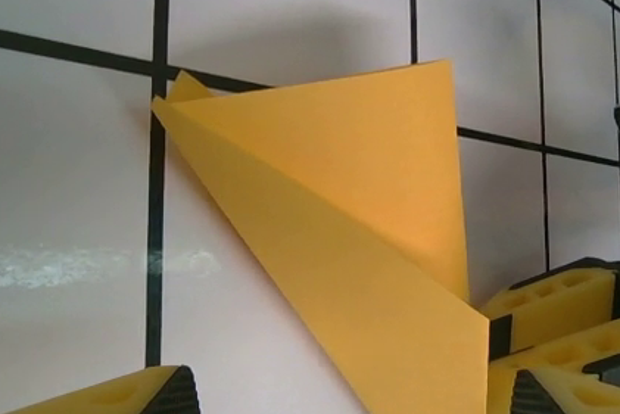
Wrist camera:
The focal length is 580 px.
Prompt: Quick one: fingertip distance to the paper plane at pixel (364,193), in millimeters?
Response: 73 millimeters

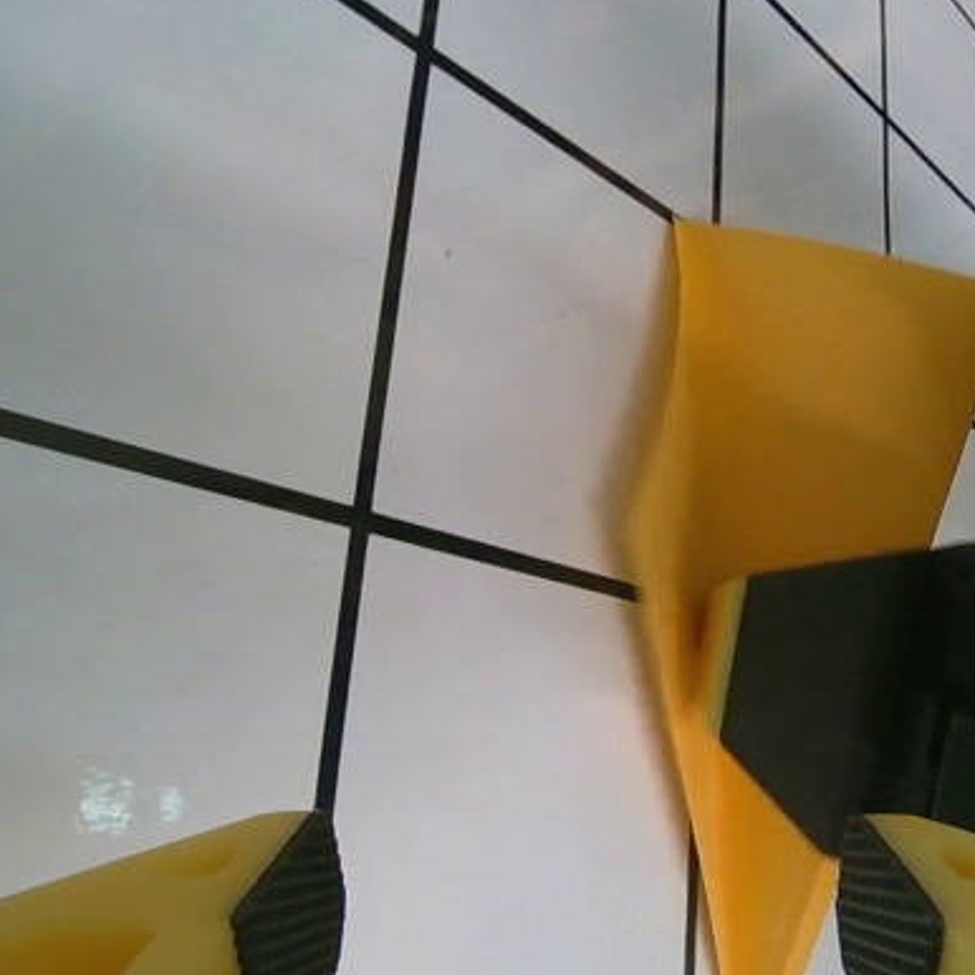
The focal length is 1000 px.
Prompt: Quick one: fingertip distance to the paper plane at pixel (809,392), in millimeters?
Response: 155 millimeters

